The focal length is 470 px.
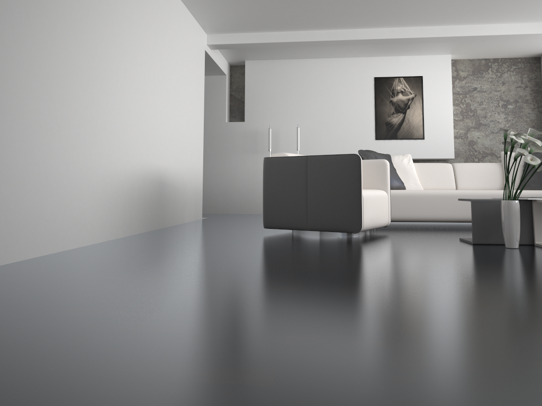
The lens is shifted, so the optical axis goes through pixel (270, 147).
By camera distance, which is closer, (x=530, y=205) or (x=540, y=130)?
(x=530, y=205)

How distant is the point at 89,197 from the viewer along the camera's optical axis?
317 cm

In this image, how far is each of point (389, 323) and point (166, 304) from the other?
71 centimetres

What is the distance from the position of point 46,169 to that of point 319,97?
5296 millimetres

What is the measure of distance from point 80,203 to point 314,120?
4869mm

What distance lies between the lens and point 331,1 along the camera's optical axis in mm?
5249

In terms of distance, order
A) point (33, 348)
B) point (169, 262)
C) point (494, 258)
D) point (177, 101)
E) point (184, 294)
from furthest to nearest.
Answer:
point (177, 101), point (494, 258), point (169, 262), point (184, 294), point (33, 348)

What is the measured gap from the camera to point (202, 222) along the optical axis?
17.6ft

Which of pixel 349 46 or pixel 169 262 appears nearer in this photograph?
pixel 169 262

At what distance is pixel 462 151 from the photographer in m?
7.40

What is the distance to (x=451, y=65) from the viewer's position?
24.8 feet

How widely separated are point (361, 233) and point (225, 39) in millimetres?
3560

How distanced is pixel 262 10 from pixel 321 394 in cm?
511

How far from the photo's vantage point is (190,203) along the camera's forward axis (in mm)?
5559

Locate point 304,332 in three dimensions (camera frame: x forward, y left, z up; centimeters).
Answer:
(122, -9, -49)

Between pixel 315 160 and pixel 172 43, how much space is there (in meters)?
2.18

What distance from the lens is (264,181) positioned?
13.2ft

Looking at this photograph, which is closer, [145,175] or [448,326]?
[448,326]

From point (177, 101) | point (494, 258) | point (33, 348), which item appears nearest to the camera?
point (33, 348)

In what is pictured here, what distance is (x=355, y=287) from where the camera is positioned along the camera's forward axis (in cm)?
180

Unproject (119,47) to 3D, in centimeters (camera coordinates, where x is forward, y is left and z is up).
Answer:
(366, 119, 78)

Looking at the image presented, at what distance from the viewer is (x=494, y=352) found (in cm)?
107

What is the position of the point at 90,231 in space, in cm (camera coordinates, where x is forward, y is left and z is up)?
(318, 123, -58)
